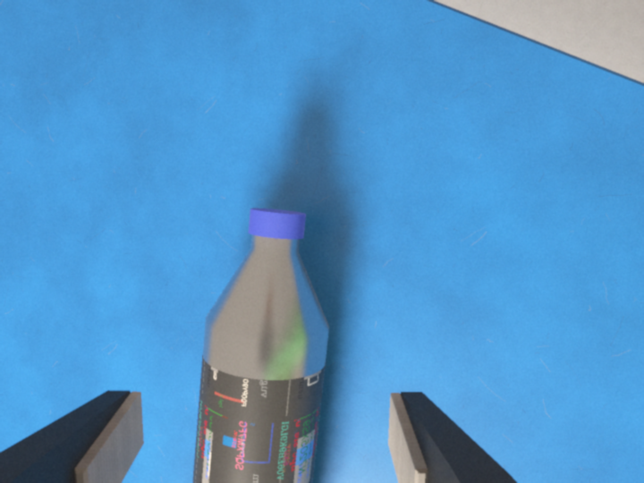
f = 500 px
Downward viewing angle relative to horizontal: 73 degrees
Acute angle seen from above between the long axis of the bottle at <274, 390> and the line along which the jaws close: 85 degrees
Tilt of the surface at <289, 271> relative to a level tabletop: 56 degrees
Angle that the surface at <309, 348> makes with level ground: 61 degrees
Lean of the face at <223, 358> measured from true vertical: 73 degrees
